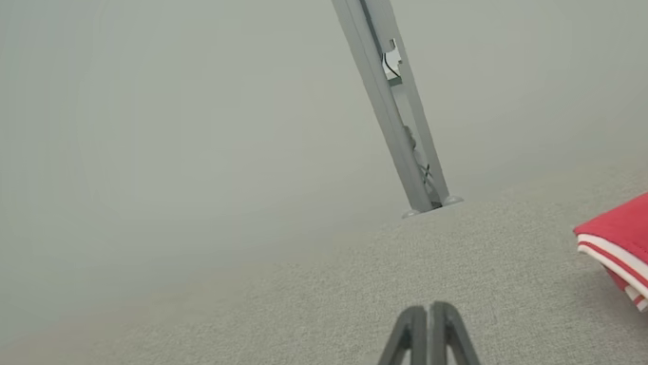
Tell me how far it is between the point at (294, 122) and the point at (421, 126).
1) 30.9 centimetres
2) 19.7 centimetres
2
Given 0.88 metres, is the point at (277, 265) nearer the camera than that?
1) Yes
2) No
1
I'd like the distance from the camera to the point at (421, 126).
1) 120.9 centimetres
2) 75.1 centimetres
2
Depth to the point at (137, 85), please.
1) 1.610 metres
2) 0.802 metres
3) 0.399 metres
2
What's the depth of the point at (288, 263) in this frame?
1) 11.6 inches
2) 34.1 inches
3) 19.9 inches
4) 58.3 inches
3
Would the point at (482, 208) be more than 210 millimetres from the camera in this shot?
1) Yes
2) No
1
